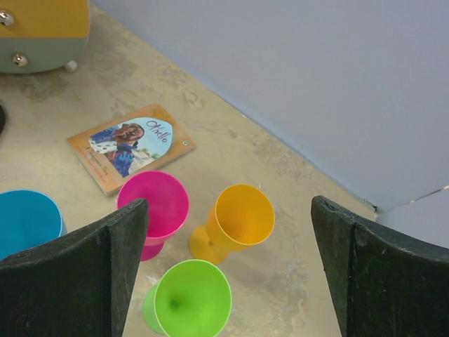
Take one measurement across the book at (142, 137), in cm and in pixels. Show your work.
Real size: about 19.9 cm
Endpoints: (85, 168), (174, 120)
Size in pixels = sqrt((174 - 85)^2 + (168 - 120)^2) = 101 px
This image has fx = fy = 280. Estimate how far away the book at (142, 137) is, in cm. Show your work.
Depth = focal length * real size / size in pixels = 280 * 19.9 / 101 = 55.2 cm
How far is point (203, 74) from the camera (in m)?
0.67
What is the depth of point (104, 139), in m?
0.51
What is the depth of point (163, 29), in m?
0.63
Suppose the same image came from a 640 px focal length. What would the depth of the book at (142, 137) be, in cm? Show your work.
Depth = focal length * real size / size in pixels = 640 * 19.9 / 101 = 126.1 cm
